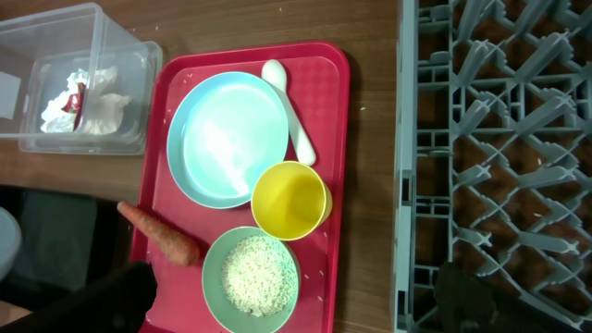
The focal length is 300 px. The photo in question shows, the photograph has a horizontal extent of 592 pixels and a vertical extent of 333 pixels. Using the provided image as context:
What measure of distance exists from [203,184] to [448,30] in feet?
1.159

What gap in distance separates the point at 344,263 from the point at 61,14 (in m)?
0.510

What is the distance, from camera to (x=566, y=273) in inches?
10.15

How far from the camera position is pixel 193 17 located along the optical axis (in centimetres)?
47.2

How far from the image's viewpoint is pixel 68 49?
52.2 cm

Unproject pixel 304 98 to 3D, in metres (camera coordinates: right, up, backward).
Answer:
(0.016, 0.086, -0.386)

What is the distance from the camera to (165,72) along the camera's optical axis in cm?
45.4

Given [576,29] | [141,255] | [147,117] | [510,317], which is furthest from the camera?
[147,117]

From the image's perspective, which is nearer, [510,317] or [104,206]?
[510,317]

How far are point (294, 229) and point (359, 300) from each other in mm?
111

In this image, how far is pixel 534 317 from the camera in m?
0.060

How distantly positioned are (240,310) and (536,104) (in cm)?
38.7

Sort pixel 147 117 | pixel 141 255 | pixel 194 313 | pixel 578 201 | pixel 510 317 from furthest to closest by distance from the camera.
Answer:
1. pixel 147 117
2. pixel 141 255
3. pixel 194 313
4. pixel 578 201
5. pixel 510 317

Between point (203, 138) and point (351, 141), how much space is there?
207mm

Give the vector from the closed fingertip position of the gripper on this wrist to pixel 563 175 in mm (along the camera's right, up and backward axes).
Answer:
(196, 28, -120)

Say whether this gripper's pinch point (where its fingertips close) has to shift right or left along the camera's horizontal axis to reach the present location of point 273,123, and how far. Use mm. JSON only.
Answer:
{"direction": "left", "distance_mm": 25}

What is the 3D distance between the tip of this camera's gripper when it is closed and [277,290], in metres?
0.282

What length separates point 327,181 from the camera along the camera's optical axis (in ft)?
1.183

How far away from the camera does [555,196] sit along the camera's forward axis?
0.283 m

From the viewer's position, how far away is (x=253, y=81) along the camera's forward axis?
0.400m

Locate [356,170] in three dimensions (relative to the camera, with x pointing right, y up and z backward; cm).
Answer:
(7.5, -0.6, -35.4)

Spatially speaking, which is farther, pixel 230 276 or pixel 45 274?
pixel 45 274

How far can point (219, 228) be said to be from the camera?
40.1 cm

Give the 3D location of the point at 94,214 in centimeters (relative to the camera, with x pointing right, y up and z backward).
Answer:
(-31.1, -7.6, -46.8)

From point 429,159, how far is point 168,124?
0.365 m

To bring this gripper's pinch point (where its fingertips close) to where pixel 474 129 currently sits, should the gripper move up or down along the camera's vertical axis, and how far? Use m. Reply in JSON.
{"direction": "up", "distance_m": 0.070}

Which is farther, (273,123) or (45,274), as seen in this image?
(45,274)
